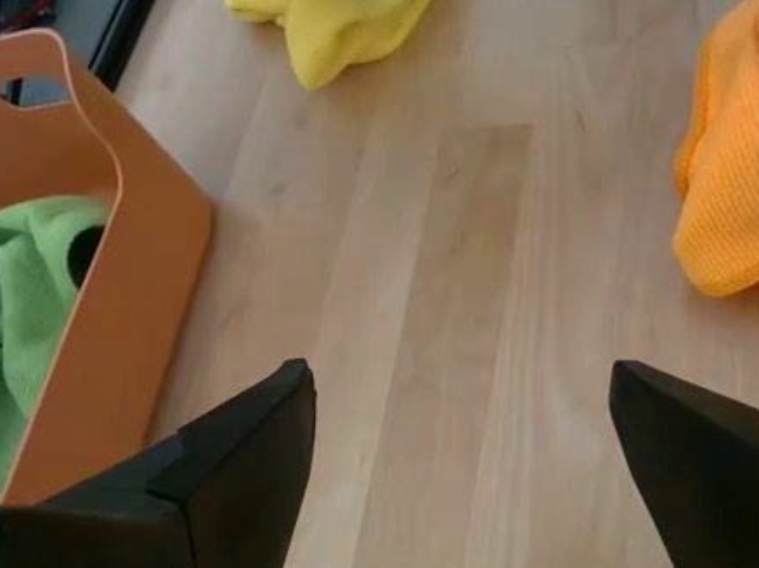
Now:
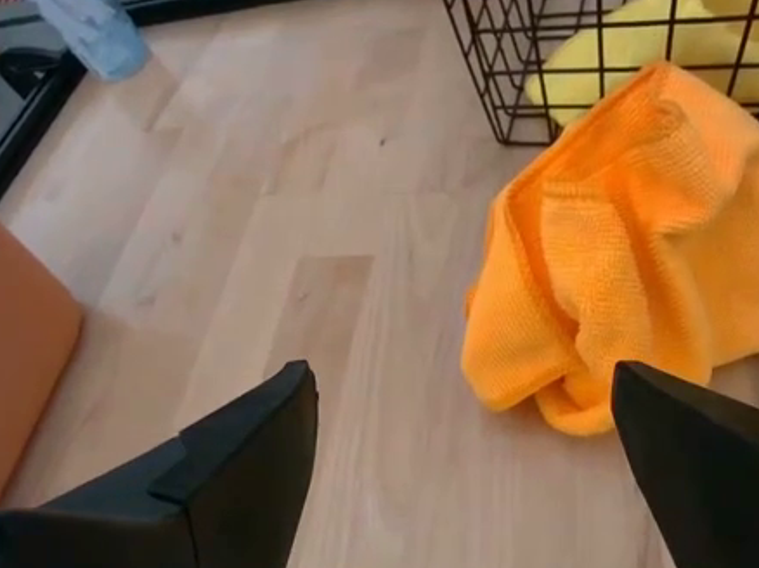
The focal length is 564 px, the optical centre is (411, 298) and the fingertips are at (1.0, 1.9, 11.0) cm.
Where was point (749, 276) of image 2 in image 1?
out of view
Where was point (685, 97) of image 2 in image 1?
out of view
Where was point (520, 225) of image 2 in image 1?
out of view
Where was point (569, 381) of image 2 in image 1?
out of view
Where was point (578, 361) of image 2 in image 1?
out of view
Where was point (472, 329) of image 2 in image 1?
[695, 195]
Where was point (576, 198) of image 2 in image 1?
out of view
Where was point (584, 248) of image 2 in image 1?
out of view
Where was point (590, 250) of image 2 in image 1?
out of view
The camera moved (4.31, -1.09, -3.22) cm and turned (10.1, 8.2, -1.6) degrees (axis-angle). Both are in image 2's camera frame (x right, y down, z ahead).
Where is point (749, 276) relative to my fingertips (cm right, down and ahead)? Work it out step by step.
Match in image 1: out of view, so can't triangulate
Depth by eye ≈ 21.3 cm
Right of the camera ≈ 12.9 cm
Down from the camera ≈ -0.9 cm
Offset = (right, down, depth) − fingertips = (12.9, -0.9, 21.3) − (1.0, 1.9, 11.0) = (11.9, -2.8, 10.3) cm
Would closing now pinch that exact spot? no
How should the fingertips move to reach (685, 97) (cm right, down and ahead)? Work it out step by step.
Match in image 1: out of view, so can't triangulate
Depth by eye ≈ 20.5 cm
Right of the camera ≈ 10.1 cm
Down from the camera ≈ -7.4 cm
Offset = (right, down, depth) − fingertips = (10.1, -7.4, 20.5) − (1.0, 1.9, 11.0) = (9.1, -9.3, 9.5) cm
Would closing now pinch that exact spot? no
